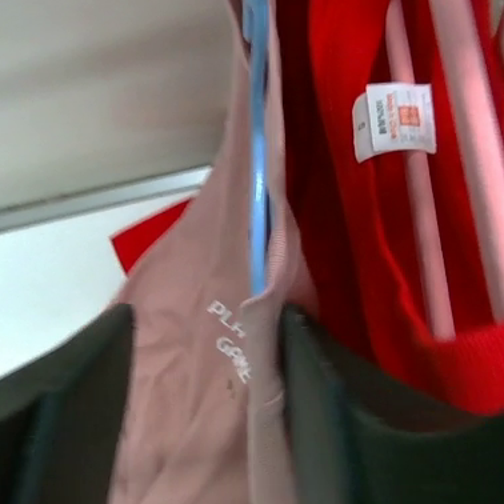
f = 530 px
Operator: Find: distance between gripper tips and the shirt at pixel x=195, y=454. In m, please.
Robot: That's about 0.331 metres.
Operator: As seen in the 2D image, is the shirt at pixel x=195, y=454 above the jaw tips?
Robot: No.
